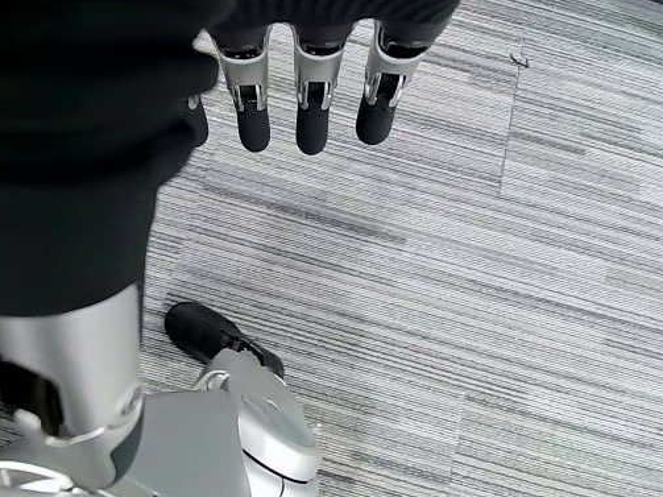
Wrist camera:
[request] Say the depth of the surface at (189,322).
(A) 21.7 in (B) 33.7 in
[reply] A
[request] Camera distance of the surface at (393,431)?
(A) 22.9 in (B) 14.9 in (C) 54.1 in (D) 35.2 in
[reply] A
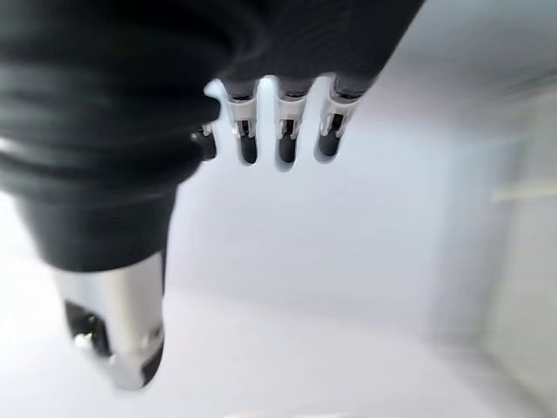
[request] Say the depth of the surface at (115,74).
(A) 1.0 in (B) 0.6 in (C) 1.7 in (D) 0.4 in
[reply] C
[request] Camera distance of the surface at (322,20)?
(A) 2.6 in (B) 12.5 in (C) 1.2 in (D) 5.7 in
[reply] A
